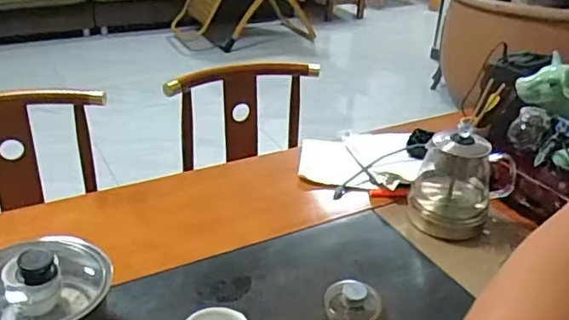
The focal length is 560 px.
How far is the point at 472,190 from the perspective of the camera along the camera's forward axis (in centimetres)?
89.8

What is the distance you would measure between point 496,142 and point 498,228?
6.20 inches

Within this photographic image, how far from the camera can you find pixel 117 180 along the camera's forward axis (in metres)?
2.437

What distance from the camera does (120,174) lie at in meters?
2.439

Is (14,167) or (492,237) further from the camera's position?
(14,167)

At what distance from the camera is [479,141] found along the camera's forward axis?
88.6cm

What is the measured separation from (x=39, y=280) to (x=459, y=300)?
0.547 m

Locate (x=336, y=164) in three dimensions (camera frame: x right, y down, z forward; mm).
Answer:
(100, 9, 1079)

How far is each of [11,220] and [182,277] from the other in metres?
0.314

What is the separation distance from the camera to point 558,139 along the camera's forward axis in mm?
937

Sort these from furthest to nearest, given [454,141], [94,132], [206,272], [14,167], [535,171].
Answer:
1. [94,132]
2. [14,167]
3. [535,171]
4. [454,141]
5. [206,272]

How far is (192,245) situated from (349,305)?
28.0cm

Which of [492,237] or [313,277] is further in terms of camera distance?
[492,237]

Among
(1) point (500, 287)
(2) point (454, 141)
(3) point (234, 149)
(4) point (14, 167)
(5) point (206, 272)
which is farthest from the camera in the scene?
(3) point (234, 149)

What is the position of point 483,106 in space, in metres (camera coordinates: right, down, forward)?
(0.374, -0.100, 1.049)

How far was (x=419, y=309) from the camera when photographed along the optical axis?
0.776 meters

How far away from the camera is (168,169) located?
8.567 ft

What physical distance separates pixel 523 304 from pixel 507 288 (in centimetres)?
1.3

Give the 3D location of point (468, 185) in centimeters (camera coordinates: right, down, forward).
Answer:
(30.4, 4.3, 92.0)

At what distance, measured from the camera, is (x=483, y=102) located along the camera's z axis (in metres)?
1.038

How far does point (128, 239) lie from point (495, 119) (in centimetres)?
68.6

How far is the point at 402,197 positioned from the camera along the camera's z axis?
99.5 centimetres

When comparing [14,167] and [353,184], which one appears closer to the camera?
[353,184]
